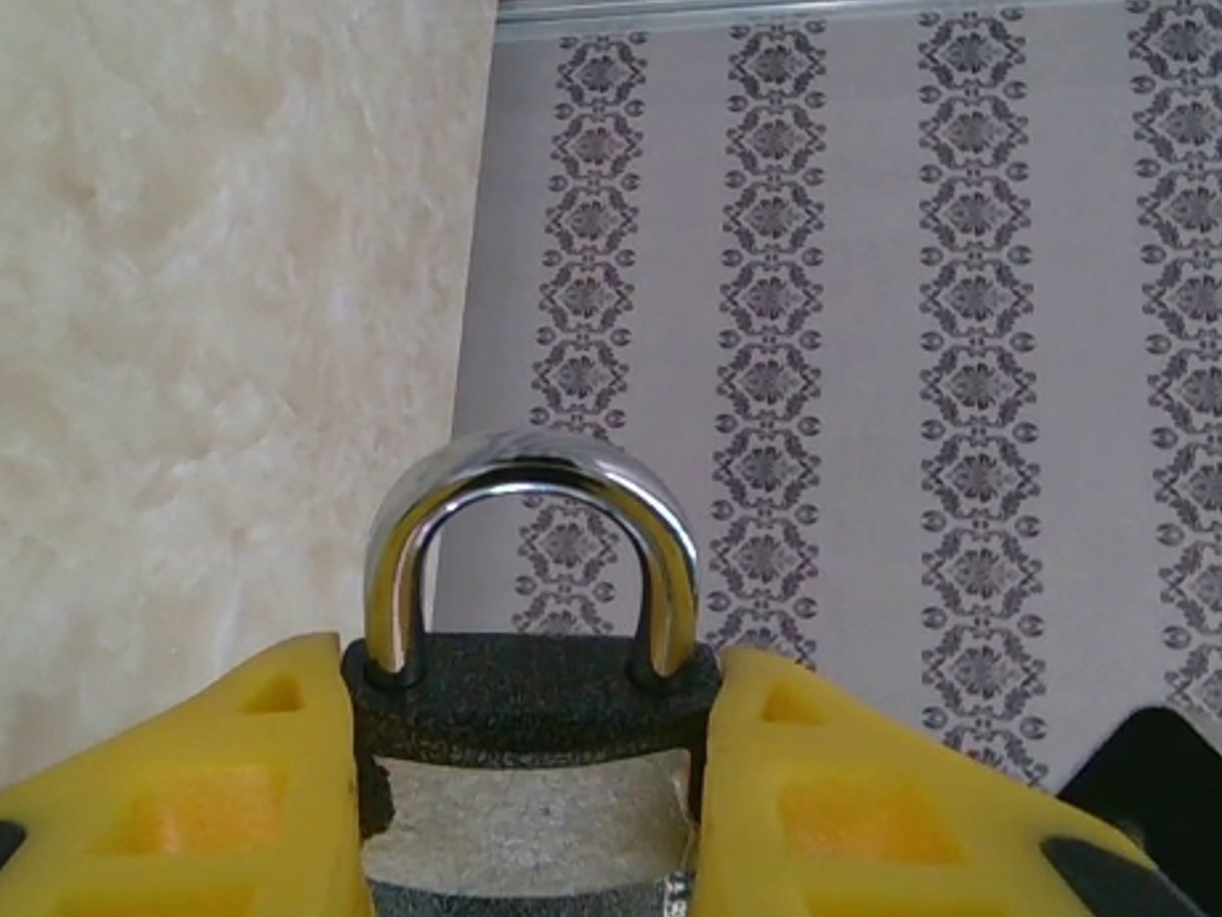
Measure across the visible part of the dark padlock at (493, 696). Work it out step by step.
Actual size ≈ 3.0 cm
Edges: (351, 696), (713, 696)
Apparent size = 713 - 351 = 362 px
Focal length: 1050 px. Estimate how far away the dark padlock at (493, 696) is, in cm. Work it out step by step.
Depth = focal length · actual size / apparent size = 1050 · 3.0 / 362 = 8.7 cm
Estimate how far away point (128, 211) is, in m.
0.38
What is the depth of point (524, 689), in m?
0.09
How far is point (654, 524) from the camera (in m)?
0.08
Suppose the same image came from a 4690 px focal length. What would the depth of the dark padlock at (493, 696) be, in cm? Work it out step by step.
Depth = focal length · actual size / apparent size = 4690 · 3.0 / 362 = 38.9 cm
